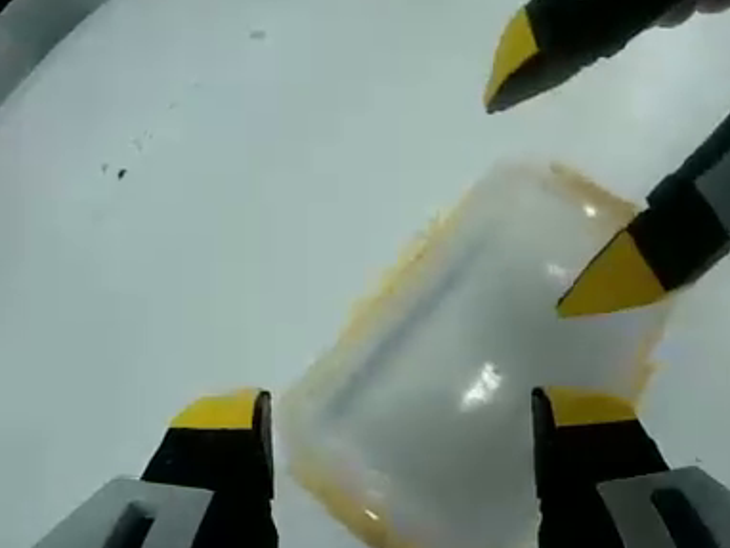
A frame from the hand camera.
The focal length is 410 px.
more distant of the white table at (142, 222) / pixel (333, 293) ... white table at (142, 222)
more distant of pixel (469, 356) / pixel (71, 100) ... pixel (71, 100)
more distant of pixel (520, 367) / pixel (161, 306) ... pixel (161, 306)
3D dist the white table at (142, 222) to pixel (333, 293) (metres) ... 0.189
pixel (692, 438) depth value (metres) ... 0.168
range to pixel (641, 359) (metres) ... 0.196
distance from pixel (161, 306) to pixel (469, 356) (metres) ... 0.217
